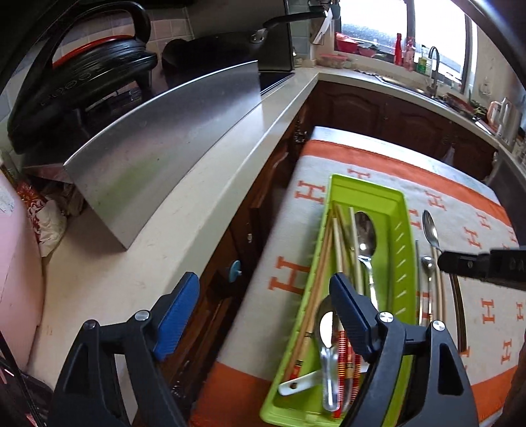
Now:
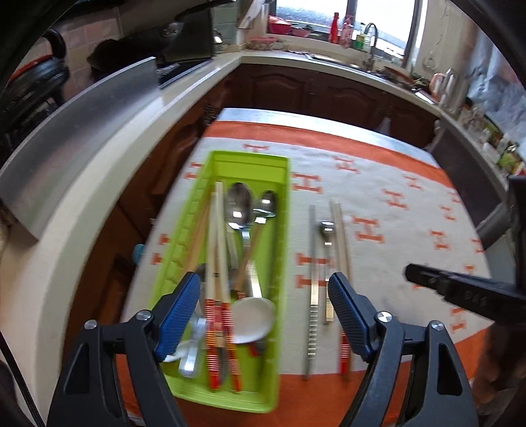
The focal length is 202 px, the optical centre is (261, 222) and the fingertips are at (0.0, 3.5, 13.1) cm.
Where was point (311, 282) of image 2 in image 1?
[419, 314]
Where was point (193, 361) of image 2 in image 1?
[328, 393]
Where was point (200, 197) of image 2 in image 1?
[325, 223]
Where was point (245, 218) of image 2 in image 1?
[369, 251]
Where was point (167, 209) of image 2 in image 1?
[280, 229]
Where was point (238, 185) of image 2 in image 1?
[361, 215]
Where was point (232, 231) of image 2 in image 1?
[359, 262]
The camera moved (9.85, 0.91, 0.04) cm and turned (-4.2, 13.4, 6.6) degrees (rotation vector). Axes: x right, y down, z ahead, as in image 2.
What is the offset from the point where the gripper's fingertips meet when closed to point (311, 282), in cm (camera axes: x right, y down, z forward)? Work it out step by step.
Same point in image 1: (419, 314)
Lens distortion: too large to triangulate
Depth by eye ≈ 22.1 cm
Right of the camera ≈ 5.7 cm
Down from the camera ≈ 6.9 cm
Offset = (right, down, depth) - fingertips = (5.7, 6.9, 22.1) - (0.0, 3.5, 13.1) = (5.7, 3.4, 9.0) cm
Is that point where the fingertips would close? no
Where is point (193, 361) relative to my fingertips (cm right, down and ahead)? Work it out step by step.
Same point in image 1: (328, 393)
Lens distortion: too large to triangulate
Depth by eye ≈ 14.4 cm
Right of the camera ≈ -6.2 cm
Down from the camera ≈ 12.6 cm
Offset = (right, down, depth) - fingertips = (-6.2, 12.6, 14.4) - (0.0, 3.5, 13.1) = (-6.2, 9.1, 1.3) cm
Is that point where the fingertips would close? no
